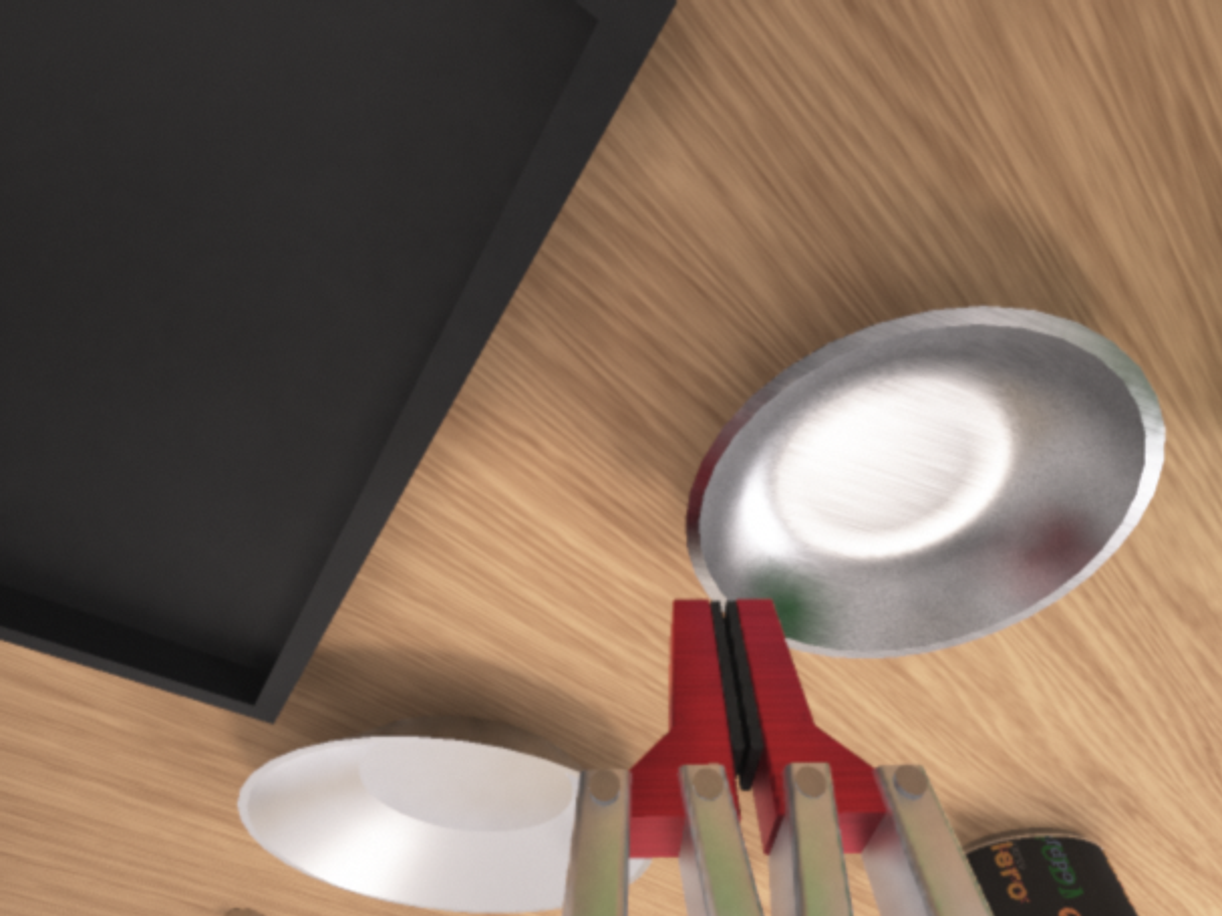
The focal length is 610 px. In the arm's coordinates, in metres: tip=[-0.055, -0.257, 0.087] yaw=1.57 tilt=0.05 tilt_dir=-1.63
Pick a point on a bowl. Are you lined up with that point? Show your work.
Bowl: pixel (927, 480)
Going straight down, the gripper lands at: (713, 567)
Offset right in the image ≈ 0.049 m
Offset up in the image ≈ 0.016 m
Image right, in the arm's axes = (cos(yaw), sin(yaw)) = (cos(1.57), sin(1.57)) = (0.001, 1.000)
Image up, in the arm's axes = (-sin(yaw), cos(yaw)) = (-1.000, 0.001)
Move = offset right × image right + offset up × image up = 0.049 × (0.001, 1.000) + 0.016 × (-1.000, 0.001) = (-0.016, 0.049) m
New position = tip + move = (-0.055, -0.257) + (-0.016, 0.049) = (-0.071, -0.208) m
Length of the move = √((-0.016)² + 0.049²) = 0.052 m
Lined up (within 0.02 m)? 0.052 ≥ 0.02, so no
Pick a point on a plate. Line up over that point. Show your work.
Plate: pixel (425, 814)
Going straight down, the gripper lands at: (713, 567)
Offset right in the image ≈ -0.102 m
Offset up in the image ≈ -0.168 m
Image right, in the arm's axes = (cos(yaw), sin(yaw)) = (cos(1.57), sin(1.57)) = (0.001, 1.000)
Image up, in the arm's axes = (-sin(yaw), cos(yaw)) = (-1.000, 0.001)
Move = offset right × image right + offset up × image up = -0.102 × (0.001, 1.000) + (-0.168) × (-1.000, 0.001) = (0.168, -0.102) m
New position = tip + move = (-0.055, -0.257) + (0.168, -0.102) = (0.113, -0.359) m
Length of the move = √(0.168² + (-0.102)²) = 0.197 m
Lined up to begin with (within 0.02 m)? 0.197 ≥ 0.02, so no
